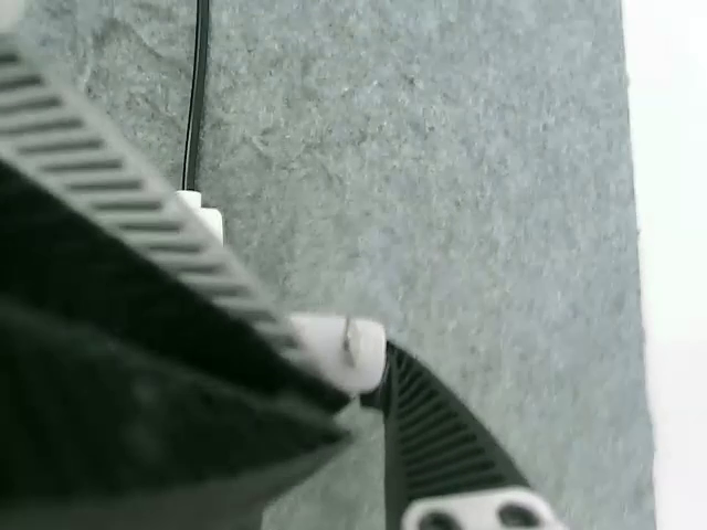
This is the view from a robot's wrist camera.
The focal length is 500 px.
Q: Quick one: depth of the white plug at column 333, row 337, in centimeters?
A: Around 10.7 centimeters.
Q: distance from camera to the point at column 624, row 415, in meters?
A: Around 0.410 meters.
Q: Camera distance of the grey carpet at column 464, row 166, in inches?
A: Around 12.5 inches.
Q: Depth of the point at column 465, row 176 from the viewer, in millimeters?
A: Around 319 millimeters.
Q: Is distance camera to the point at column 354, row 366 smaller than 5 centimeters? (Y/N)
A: N.
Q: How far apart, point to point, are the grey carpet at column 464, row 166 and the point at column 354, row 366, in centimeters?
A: Around 23.7 centimeters.
